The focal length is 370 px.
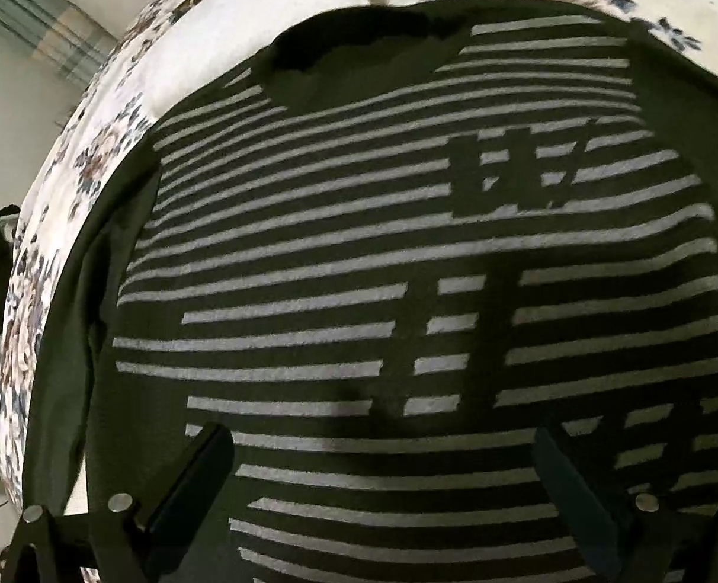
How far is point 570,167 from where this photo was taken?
0.154 m

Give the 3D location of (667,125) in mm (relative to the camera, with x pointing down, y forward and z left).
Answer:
(-99, 135, -171)

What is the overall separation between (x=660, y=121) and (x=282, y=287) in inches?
9.32

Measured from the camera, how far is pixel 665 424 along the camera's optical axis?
0.337ft

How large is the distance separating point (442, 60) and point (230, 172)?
0.537 feet

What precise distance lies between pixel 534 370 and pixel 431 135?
13.5 cm

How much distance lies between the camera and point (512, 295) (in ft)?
0.481

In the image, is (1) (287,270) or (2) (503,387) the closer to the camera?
(2) (503,387)

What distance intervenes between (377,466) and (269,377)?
0.224 ft

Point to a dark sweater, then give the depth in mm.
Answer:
(378, 284), 170 mm

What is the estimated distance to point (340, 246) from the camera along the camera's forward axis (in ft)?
0.605

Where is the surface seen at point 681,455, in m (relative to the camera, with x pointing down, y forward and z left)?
(0.067, 0.095, -0.133)

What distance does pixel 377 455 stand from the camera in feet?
0.474

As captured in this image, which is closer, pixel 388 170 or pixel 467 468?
pixel 467 468

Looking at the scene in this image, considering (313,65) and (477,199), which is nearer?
(477,199)

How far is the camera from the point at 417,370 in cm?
15.1

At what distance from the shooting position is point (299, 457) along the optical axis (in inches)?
6.13

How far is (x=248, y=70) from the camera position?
0.254m
